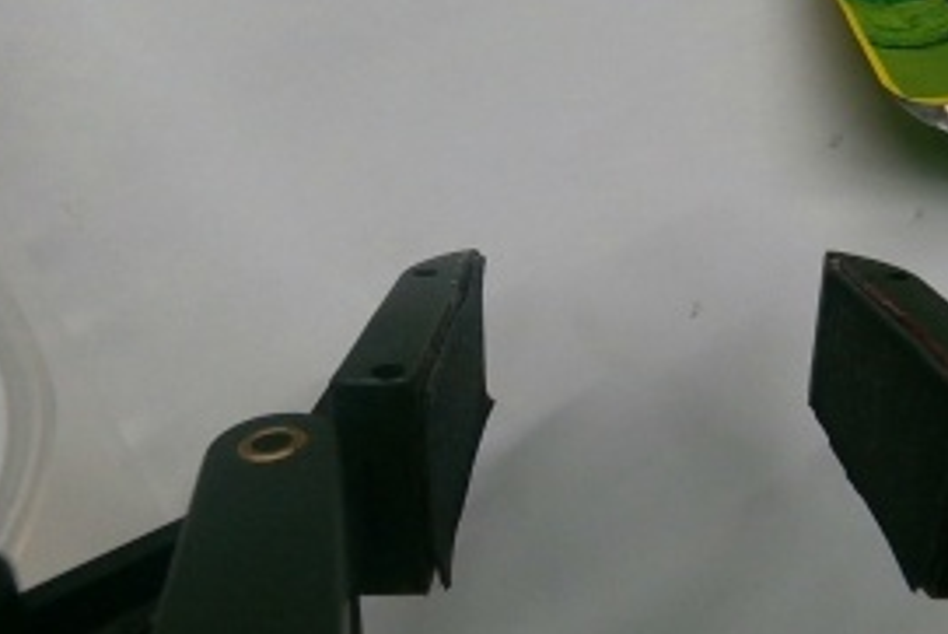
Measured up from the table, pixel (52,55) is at 0.0 cm.
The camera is 10.9 cm above the table.
